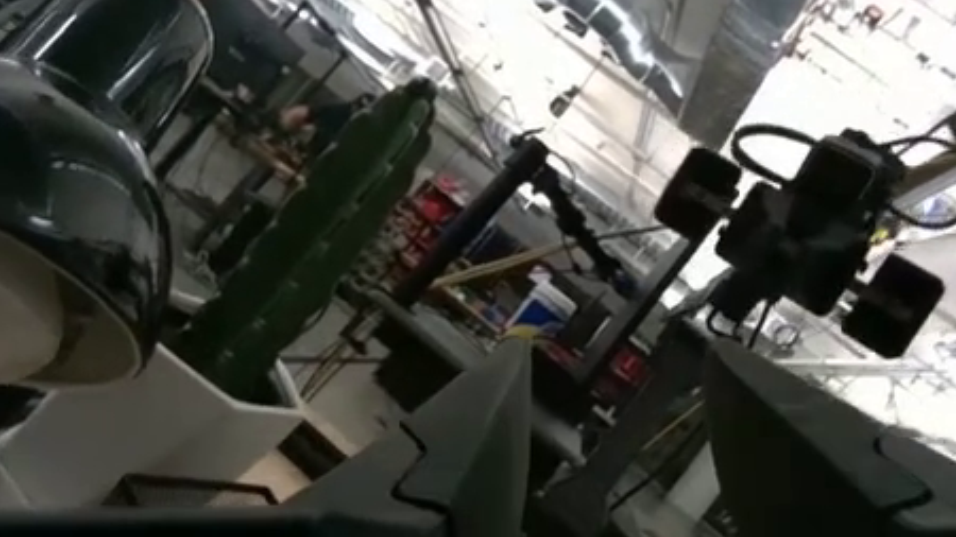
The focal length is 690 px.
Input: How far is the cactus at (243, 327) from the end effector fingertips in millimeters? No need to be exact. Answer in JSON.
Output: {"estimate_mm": 384}
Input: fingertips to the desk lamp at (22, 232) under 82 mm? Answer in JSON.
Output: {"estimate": false}
